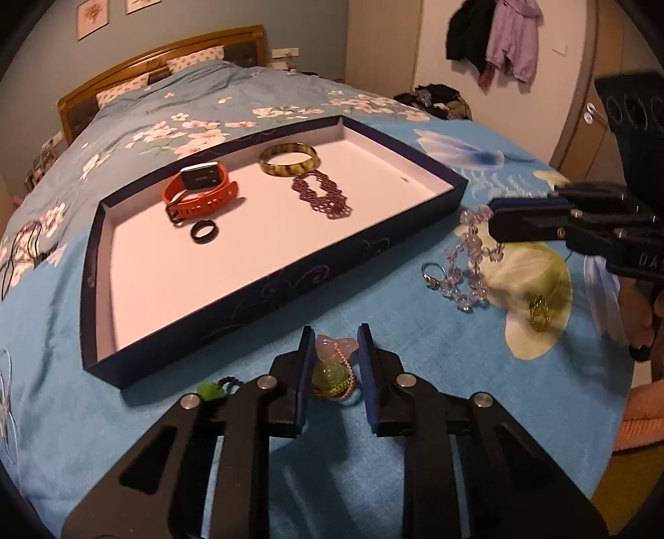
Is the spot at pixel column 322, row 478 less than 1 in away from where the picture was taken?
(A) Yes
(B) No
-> B
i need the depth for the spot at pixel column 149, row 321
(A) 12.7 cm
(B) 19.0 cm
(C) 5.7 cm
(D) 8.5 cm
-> A
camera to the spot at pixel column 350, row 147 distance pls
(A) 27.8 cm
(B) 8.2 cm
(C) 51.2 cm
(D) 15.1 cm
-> A
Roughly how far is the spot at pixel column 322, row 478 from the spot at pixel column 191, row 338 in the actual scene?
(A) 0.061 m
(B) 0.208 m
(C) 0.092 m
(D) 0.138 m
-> C
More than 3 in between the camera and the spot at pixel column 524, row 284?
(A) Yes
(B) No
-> A
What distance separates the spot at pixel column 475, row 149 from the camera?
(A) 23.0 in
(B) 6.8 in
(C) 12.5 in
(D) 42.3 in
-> C
